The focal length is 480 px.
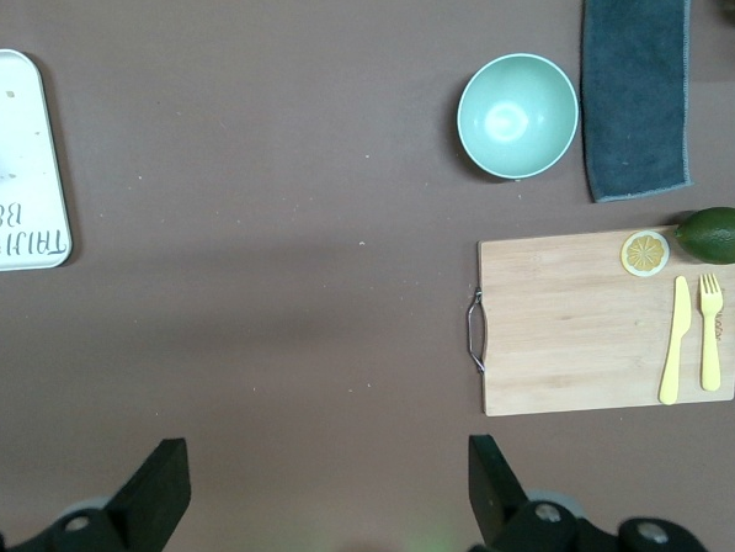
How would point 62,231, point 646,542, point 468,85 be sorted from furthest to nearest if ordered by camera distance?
1. point 62,231
2. point 468,85
3. point 646,542

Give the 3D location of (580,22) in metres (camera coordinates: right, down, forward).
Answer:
(0.250, -0.297, 0.553)

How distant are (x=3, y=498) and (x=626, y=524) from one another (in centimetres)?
87.4

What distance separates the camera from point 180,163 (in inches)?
23.11

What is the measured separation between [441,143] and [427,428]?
37.9cm

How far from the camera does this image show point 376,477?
67.6 cm

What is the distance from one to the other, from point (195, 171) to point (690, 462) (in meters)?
0.773

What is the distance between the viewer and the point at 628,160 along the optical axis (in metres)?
0.585

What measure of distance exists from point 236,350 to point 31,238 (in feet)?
0.987

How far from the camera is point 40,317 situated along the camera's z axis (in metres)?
0.630

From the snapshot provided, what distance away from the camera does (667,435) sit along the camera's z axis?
65.7 centimetres

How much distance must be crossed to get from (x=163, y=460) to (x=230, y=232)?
1.636 feet

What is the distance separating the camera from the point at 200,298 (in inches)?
24.52

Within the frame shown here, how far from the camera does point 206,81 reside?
0.567 m

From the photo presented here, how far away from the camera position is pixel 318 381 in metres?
0.646

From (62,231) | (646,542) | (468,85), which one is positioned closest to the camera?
(646,542)

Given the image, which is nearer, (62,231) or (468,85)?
(468,85)

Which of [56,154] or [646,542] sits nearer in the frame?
[646,542]

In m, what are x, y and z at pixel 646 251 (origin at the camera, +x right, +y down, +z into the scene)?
(0.350, -0.030, 0.597)

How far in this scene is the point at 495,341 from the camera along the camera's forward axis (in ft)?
2.054

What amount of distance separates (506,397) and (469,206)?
26.0 cm

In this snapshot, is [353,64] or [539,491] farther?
[539,491]

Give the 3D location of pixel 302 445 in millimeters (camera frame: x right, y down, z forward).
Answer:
(-91, 236, 666)
